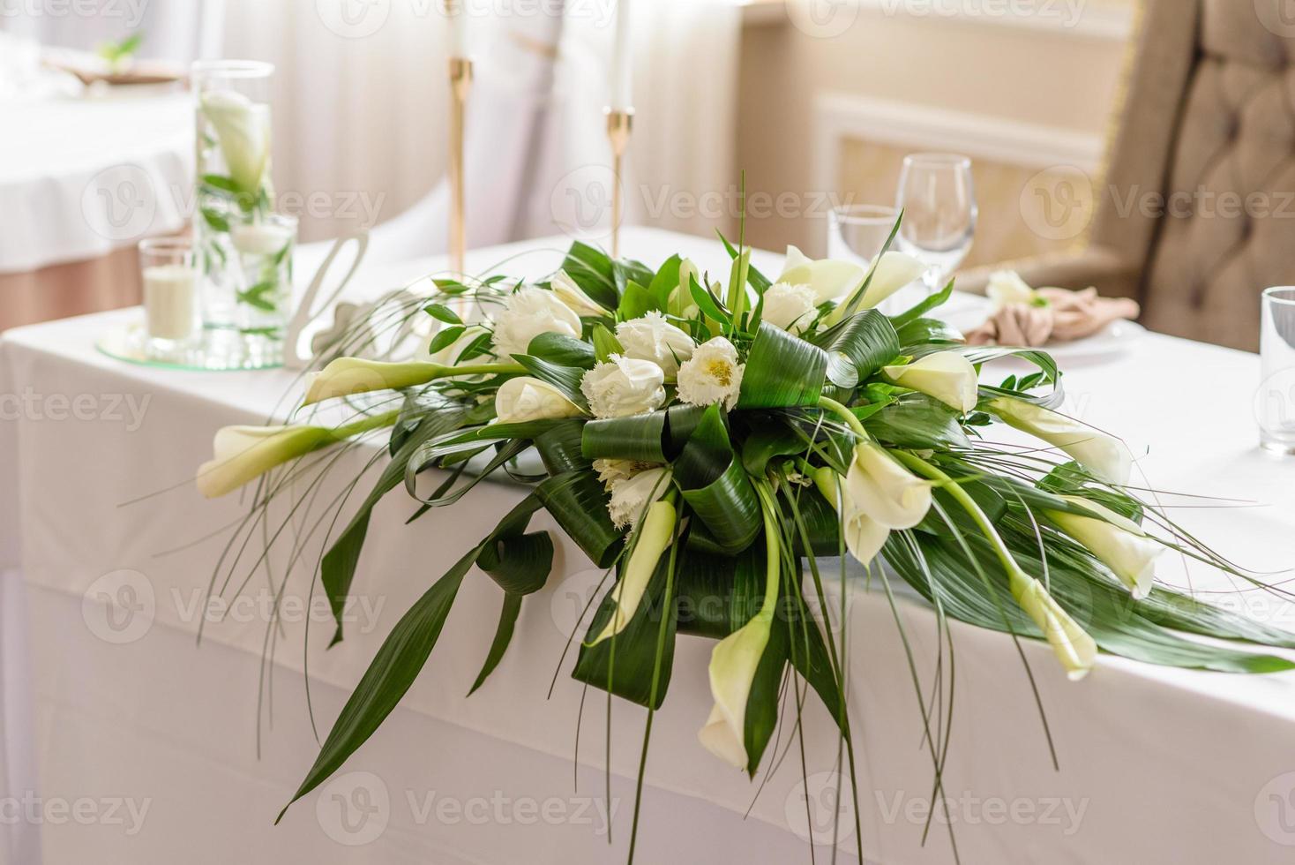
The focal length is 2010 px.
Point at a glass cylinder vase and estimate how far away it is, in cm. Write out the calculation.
Location: (238, 218)
Endpoints: (228, 63), (249, 365)
Span in pixels = √((249 − 228)² + (365 − 63)²) = 303 px
Actual span ≈ 31.2 cm
Depth = focal length × actual span / span in pixels = 2010 × 31.2 / 303 = 207.0 cm
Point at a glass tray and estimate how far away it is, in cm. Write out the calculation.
Location: (191, 349)
Endpoints: (94, 343), (282, 357)
Span in pixels = √((282 − 94)² + (357 − 343)²) = 189 px
Actual span ≈ 19.4 cm
Depth = focal length × actual span / span in pixels = 2010 × 19.4 / 189 = 206.3 cm
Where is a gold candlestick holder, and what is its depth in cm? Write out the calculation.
Location: (457, 158)
Endpoints: (455, 272), (457, 57)
Span in pixels = √((457 − 455)² + (272 − 57)²) = 215 px
Actual span ≈ 23.2 cm
Depth = focal length × actual span / span in pixels = 2010 × 23.2 / 215 = 216.9 cm
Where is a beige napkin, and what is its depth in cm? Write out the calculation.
Location: (1051, 319)
Endpoints: (966, 334), (1136, 304)
Span in pixels = √((1136 − 966)² + (334 − 304)²) = 173 px
Actual span ≈ 19.0 cm
Depth = focal length × actual span / span in pixels = 2010 × 19.0 / 173 = 220.8 cm
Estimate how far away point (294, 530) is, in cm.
186.7
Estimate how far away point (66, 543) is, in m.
2.038
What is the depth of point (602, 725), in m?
1.692
